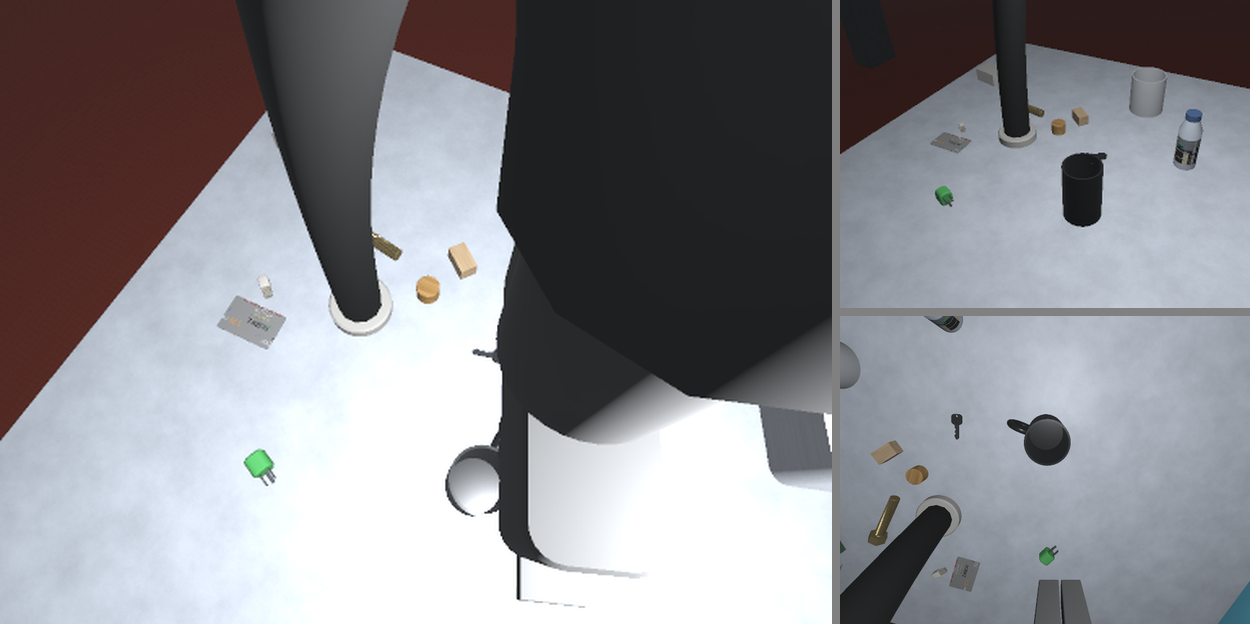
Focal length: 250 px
1. Let me know the depth of the mug at (1043, 438). Give it in centimeters. Roughly is fine.
49 cm
2. Let me know the depth of the key at (957, 424). Give it in centimeters. Roughly is fine.
48 cm
3. Let me know the depth of the bolt at (884, 522). Give it in centimeters. Roughly is fine.
51 cm
4. Let me know the depth of the block at (887, 452). Give it in centimeters. Roughly is fine.
47 cm
